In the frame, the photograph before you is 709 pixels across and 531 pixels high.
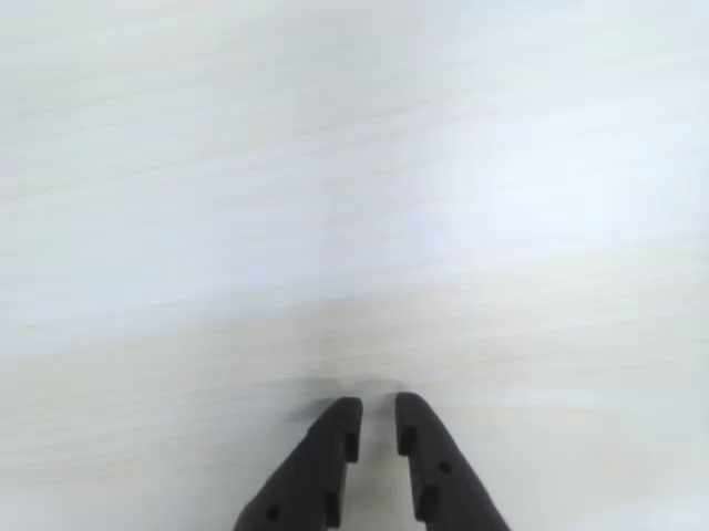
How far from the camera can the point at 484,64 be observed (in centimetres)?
12.3

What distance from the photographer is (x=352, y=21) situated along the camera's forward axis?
12.7 centimetres

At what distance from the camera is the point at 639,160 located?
118 mm

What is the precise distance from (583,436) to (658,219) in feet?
0.235

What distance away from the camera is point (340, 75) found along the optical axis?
12.7 centimetres

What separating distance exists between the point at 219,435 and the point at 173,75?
0.408 feet

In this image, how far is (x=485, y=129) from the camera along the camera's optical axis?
0.403 feet

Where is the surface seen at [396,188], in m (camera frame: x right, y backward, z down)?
(0.024, -0.125, -0.033)

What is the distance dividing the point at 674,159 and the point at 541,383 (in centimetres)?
8.1

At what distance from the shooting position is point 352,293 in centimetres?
12.8

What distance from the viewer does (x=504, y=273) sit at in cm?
12.3

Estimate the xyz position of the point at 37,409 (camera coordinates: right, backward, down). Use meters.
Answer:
(-0.102, -0.137, 0.043)

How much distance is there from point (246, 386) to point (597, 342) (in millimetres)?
114

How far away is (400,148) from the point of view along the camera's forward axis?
12.6cm

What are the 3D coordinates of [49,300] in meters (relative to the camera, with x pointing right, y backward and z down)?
(-0.097, -0.136, 0.003)

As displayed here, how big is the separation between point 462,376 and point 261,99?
0.372 ft

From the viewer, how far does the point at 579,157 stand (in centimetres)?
12.0

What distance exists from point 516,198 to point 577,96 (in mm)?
37
